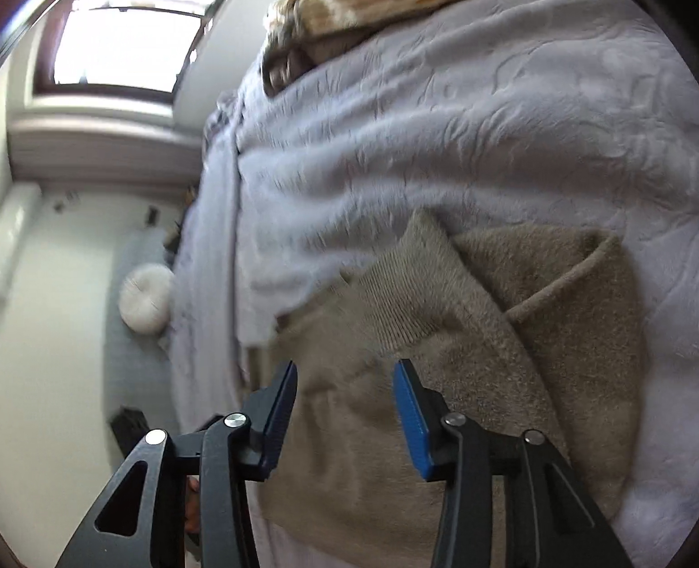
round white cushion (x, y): 146,301
